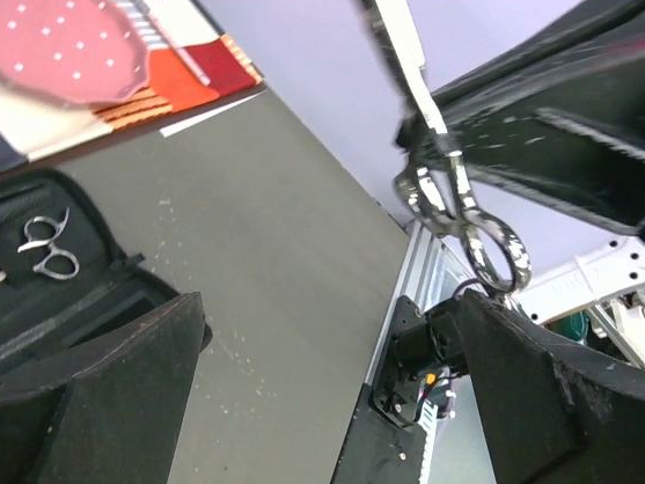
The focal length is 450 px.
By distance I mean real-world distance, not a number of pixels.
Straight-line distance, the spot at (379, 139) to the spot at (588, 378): 28.5 inches.
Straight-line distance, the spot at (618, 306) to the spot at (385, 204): 35.0 inches.
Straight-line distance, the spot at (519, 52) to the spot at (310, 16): 25.4 inches.
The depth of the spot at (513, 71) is 4.8 inches.
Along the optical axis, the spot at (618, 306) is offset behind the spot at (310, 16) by 22.7 inches.
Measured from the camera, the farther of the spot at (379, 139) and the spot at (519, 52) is the spot at (379, 139).
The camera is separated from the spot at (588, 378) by 3.1 inches.
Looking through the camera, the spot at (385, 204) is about 32.9 inches away.
